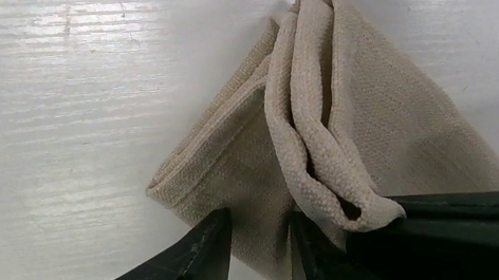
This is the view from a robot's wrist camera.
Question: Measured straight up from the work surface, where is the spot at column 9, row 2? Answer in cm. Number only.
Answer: 0.0

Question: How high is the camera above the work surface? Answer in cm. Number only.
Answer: 14.8

